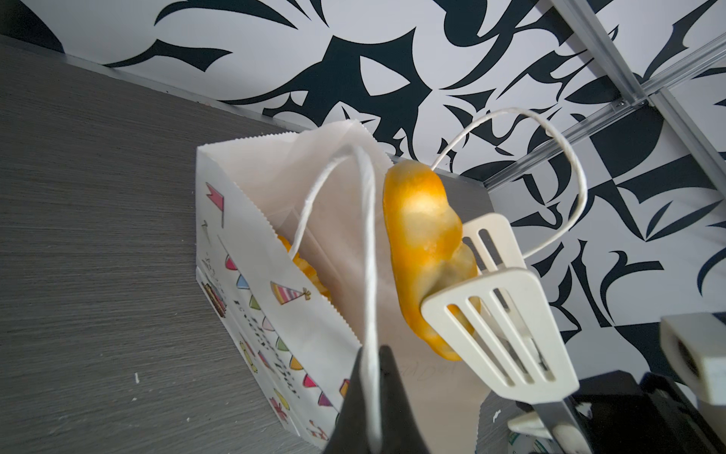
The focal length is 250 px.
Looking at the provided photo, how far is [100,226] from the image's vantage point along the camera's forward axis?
310mm

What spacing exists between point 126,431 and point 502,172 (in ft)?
3.220

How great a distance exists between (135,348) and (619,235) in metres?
0.957

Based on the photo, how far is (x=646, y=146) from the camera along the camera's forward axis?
0.585m

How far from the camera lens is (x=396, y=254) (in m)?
0.134

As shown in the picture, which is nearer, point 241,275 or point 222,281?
point 241,275

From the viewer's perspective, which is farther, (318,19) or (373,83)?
(373,83)

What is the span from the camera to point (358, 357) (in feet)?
0.292

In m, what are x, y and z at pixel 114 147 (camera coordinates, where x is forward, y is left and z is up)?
(0.347, 0.330, 0.100)

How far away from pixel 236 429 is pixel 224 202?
28.4 centimetres

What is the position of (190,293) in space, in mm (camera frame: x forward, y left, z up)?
(332, 217, -78)

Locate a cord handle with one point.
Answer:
[367, 236]

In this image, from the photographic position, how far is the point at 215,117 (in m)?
0.440

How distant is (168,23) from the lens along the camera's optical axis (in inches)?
14.15

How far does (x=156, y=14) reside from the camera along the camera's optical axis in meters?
0.349

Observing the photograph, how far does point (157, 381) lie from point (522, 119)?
2.750 feet

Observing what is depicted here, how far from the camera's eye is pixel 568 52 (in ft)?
1.588

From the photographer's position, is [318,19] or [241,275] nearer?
[241,275]
